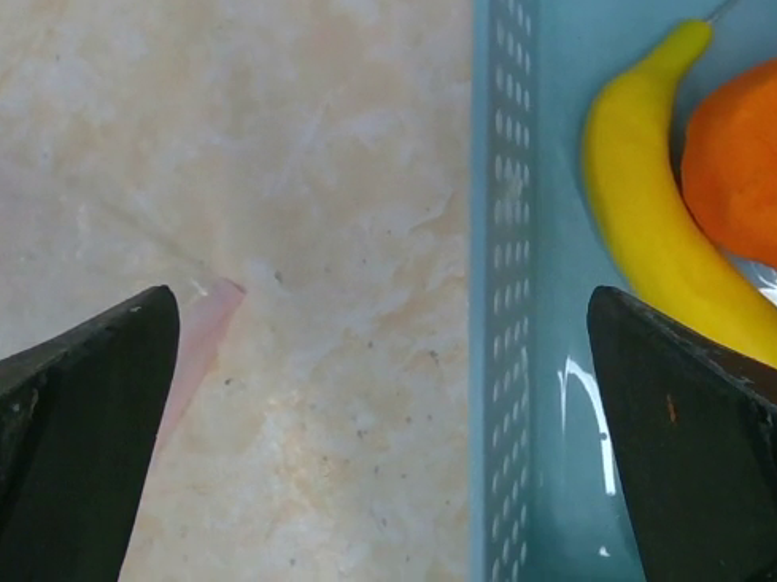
Query: Scanning the gripper left-to-right across the camera view, does it line up with the yellow banana before or after crossing where it is now?
Result: after
Query: If a vertical line through the gripper splits the frame and I delete the piece lacking the yellow banana, is it the left or right piece that gets deleted?
Result: left
